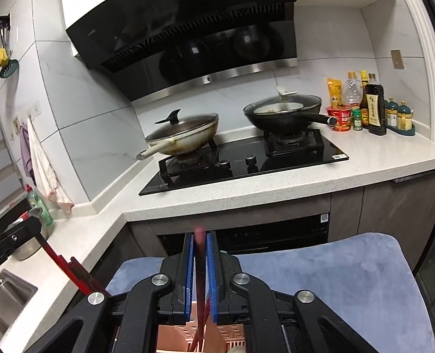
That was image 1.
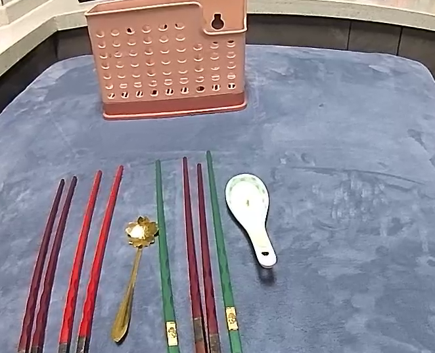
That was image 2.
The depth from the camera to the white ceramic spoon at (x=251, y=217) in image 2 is 13.6 inches.
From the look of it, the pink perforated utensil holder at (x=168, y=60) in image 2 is 18.6 inches from the camera.
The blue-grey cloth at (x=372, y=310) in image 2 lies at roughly 10.7 inches from the camera.
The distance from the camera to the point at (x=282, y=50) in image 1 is 30.8 inches.
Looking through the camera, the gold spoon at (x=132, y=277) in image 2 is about 12.5 inches away.
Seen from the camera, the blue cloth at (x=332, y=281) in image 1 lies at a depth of 11.8 inches.
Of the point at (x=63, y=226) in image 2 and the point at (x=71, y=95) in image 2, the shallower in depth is the point at (x=63, y=226) in image 2.
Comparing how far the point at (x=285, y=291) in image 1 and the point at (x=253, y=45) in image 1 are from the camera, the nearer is the point at (x=285, y=291) in image 1.
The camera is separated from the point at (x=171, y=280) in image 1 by 2.8 inches.
